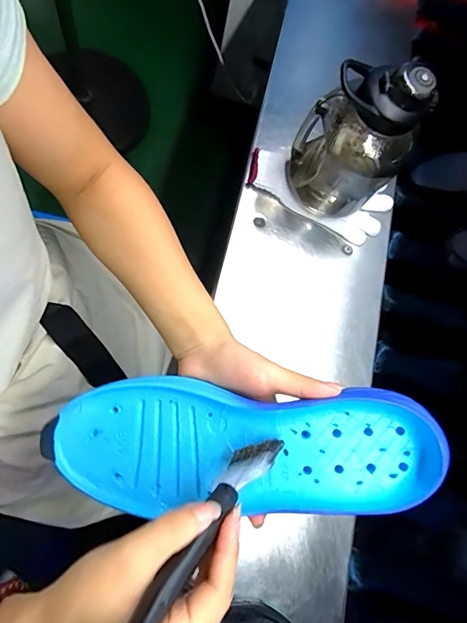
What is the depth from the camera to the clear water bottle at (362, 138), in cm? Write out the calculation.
Edge pixels: (413, 60), (323, 216)
Actual size across the line of sight ≈ 22.9 cm
Apparent size = √((413 - 323)² + (216 - 60)²) = 180 px
Focal length ≈ 420 px
Distance from the camera = focal length × actual size / apparent size = 420 × 22.9 / 180 = 53.4 cm
